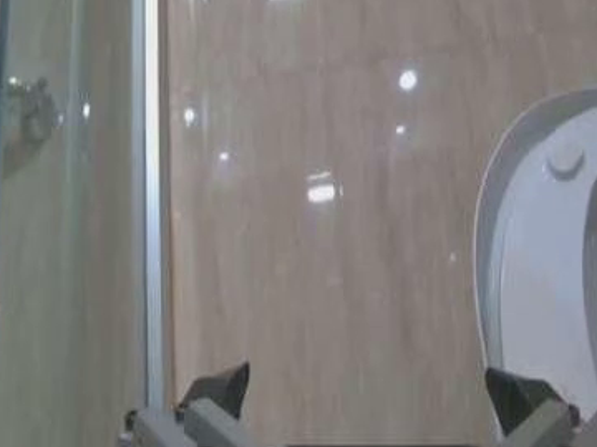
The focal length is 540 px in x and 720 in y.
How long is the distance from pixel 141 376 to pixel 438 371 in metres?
0.444

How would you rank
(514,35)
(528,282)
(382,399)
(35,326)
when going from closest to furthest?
(528,282), (35,326), (382,399), (514,35)

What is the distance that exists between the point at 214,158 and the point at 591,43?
686 mm

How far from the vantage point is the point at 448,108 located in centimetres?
91.1

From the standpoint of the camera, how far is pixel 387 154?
90.7 cm

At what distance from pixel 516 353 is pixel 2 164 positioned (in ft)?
1.646

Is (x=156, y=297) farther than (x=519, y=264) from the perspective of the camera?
Yes

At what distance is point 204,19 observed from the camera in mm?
1042

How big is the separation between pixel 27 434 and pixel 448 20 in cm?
81.0

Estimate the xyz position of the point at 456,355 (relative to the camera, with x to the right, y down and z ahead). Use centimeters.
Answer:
(24.4, 15.2, 80.5)

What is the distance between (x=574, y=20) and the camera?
921 millimetres

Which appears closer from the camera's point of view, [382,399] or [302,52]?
[382,399]

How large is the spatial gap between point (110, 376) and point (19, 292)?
0.212 metres

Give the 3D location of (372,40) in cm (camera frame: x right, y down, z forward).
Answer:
(13.7, -25.4, 97.6)

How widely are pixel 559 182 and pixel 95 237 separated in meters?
0.560

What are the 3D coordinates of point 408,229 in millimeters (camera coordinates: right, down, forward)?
(181, 7, 867)

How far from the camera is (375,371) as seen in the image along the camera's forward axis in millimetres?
810

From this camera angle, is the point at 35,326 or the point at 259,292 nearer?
the point at 35,326

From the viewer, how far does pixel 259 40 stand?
3.322ft

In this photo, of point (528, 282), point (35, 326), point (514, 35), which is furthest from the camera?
point (514, 35)

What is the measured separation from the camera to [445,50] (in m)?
0.944

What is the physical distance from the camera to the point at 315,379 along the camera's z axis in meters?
0.820

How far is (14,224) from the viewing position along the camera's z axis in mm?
544
